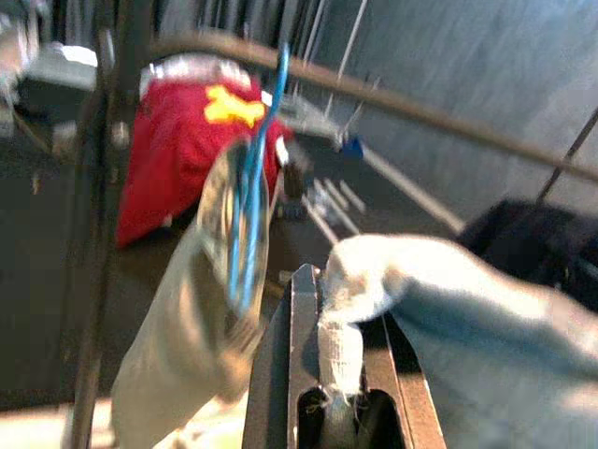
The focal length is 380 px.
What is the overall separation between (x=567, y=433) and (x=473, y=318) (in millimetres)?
53

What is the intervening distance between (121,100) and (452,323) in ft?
1.027

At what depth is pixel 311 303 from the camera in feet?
0.263

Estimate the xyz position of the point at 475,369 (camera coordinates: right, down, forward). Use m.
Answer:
(0.041, 0.035, 0.089)

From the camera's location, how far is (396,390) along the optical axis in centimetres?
6.7

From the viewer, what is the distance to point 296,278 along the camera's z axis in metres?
0.086

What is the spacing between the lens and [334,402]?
66 mm

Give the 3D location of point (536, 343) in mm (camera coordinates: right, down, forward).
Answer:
(52, 27, 84)

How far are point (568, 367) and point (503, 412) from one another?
0.019 metres

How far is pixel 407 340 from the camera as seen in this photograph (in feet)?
0.247

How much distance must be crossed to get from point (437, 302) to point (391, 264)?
0.54 inches

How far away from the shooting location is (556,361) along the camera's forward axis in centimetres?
8.5

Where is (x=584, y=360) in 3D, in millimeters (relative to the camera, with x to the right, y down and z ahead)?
(62, 30, 83)

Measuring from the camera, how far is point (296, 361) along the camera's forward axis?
0.070 meters

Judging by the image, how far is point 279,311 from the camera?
0.268 ft

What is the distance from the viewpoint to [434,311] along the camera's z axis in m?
0.083

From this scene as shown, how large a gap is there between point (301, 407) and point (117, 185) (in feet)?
1.095
